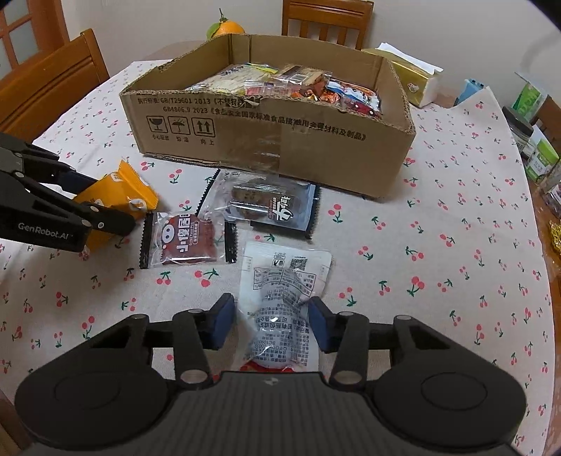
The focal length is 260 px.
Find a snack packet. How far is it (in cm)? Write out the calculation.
Location: (262, 200)
Edge pixels: (210, 189), (316, 212)
Size in pixels = sqrt((316 - 210)^2 + (212 - 189)^2) = 108 px
True size ≈ 8.6 cm
Distance = focal length * true size / size in pixels = 260 * 8.6 / 108 = 20.7 cm
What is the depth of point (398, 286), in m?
0.17
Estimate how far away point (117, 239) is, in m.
0.19
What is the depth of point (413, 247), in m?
0.19
